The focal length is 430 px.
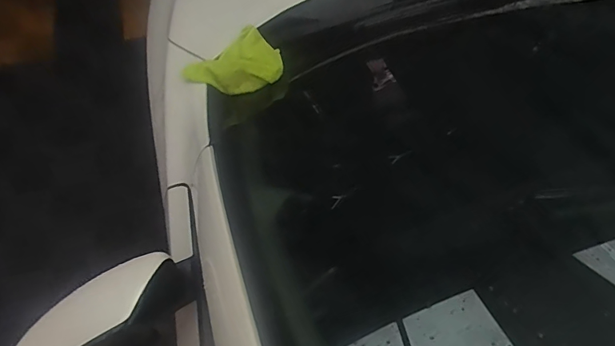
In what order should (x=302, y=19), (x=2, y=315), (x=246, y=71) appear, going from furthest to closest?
(x=2, y=315) → (x=302, y=19) → (x=246, y=71)

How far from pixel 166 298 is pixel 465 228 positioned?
1489 millimetres

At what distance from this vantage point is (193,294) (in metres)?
0.719

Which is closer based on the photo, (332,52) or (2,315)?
(332,52)

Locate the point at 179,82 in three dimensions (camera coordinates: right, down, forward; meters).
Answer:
(-0.268, -0.190, 0.901)

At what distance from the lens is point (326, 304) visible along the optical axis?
77.54 inches

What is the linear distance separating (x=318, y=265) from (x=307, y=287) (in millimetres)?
217

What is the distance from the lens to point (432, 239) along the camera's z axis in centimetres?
187.3

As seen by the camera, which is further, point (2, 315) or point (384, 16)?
point (2, 315)

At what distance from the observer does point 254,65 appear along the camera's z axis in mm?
836

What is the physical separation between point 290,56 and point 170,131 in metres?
0.312

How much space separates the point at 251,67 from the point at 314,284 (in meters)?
1.424

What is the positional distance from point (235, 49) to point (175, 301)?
19.76 inches

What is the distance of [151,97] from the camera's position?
1037mm

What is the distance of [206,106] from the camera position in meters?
0.912

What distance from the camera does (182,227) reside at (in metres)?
0.898

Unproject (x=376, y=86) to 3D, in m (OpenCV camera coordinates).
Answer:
(0.406, -0.511, 2.531)

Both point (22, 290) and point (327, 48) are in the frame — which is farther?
point (22, 290)

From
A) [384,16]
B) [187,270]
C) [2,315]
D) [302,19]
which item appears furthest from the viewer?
[2,315]

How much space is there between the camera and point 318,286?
204.0cm

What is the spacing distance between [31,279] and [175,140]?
138.1 centimetres

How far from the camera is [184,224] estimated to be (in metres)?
0.888

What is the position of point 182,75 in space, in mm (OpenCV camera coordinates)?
(-260, -204, 892)
